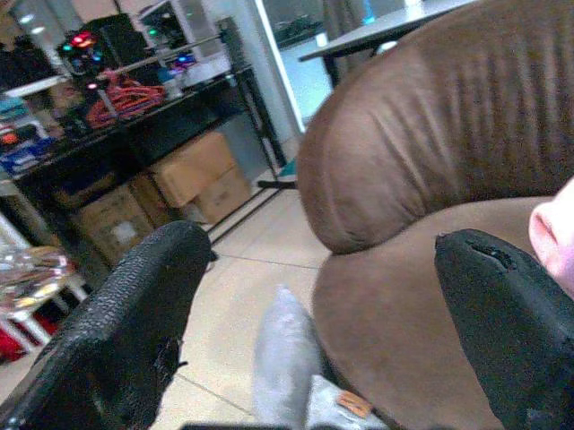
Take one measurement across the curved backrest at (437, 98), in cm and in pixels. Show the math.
True size ≈ 36.6 cm
Edges: (417, 30), (467, 201)
Apparent size = √((467 - 417)² + (201 - 30)²) = 178 px
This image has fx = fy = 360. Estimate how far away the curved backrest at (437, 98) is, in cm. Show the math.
Distance from the camera = focal length × true size / apparent size = 360 × 36.6 / 178 = 74.0 cm
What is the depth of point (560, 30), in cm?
60.6
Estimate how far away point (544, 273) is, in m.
0.07
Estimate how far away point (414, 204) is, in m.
0.74
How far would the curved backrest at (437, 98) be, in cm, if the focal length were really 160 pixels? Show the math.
Distance from the camera = focal length × true size / apparent size = 160 × 36.6 / 178 = 32.9 cm
